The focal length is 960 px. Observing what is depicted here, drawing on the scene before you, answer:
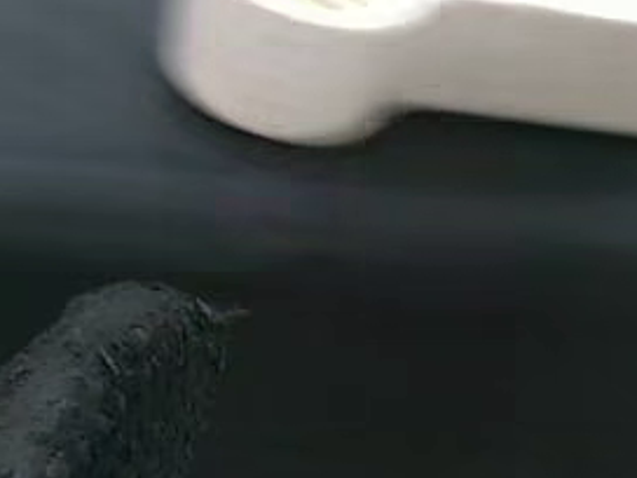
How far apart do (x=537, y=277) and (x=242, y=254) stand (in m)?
0.065

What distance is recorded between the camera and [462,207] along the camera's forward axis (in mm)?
204

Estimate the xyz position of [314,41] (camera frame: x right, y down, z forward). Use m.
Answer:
(-0.001, -0.038, 0.186)

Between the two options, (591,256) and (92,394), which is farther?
(591,256)

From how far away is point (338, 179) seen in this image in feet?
0.651

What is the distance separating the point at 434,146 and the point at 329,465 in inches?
3.13

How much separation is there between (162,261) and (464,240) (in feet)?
0.206

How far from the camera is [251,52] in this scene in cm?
18.9

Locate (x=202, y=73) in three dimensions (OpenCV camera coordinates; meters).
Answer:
(-0.024, -0.034, 0.197)

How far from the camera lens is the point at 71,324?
8.2 centimetres

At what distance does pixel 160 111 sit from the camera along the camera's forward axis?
197mm

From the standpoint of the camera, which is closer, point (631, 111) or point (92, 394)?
point (92, 394)

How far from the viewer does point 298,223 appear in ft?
0.620

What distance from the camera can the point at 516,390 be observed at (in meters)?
0.224

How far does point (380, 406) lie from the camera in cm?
21.8

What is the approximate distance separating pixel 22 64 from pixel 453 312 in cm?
10.2

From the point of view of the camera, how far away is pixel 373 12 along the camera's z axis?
19.2 centimetres

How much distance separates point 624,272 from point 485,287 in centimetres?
3.5

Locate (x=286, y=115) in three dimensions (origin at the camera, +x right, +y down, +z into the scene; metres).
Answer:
(-0.006, -0.025, 0.196)

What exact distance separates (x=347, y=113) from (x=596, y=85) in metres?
0.063
